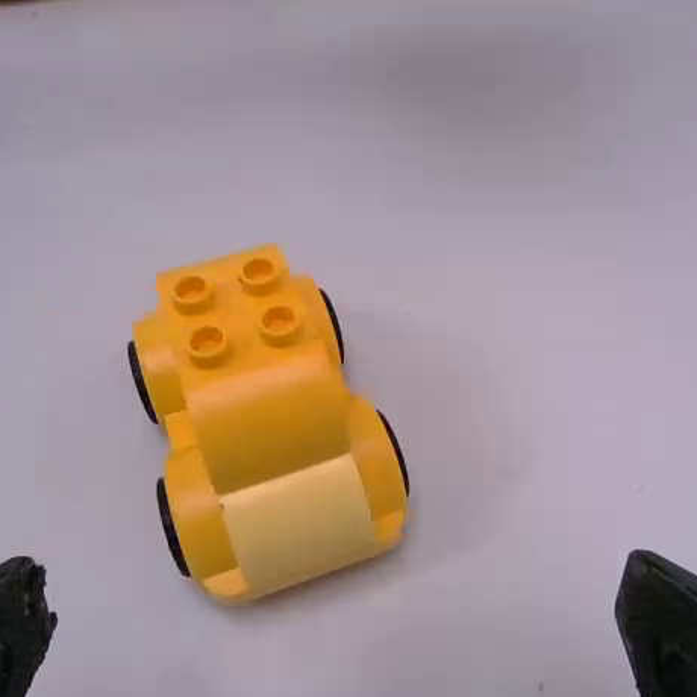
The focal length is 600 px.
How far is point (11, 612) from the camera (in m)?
0.086
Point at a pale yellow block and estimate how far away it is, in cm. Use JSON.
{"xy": [300, 526], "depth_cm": 13.6}
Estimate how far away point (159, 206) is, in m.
0.251
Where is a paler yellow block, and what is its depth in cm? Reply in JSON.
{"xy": [284, 488], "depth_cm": 13.5}
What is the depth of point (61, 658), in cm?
14.9
